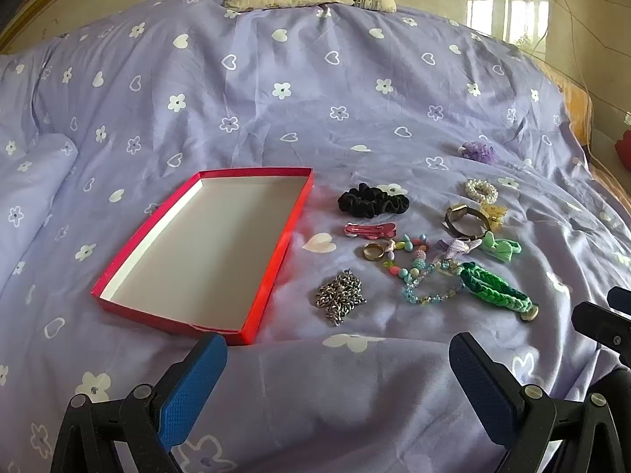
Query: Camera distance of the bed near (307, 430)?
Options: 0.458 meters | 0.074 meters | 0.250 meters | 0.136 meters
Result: 0.136 meters
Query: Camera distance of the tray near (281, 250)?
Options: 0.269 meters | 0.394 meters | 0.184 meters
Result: 0.269 meters
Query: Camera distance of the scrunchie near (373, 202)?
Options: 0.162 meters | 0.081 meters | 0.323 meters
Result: 0.323 meters
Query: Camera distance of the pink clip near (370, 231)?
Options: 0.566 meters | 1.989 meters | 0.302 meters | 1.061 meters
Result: 0.302 meters
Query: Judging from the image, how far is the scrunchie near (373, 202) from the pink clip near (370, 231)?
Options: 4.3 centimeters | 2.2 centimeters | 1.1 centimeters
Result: 4.3 centimeters
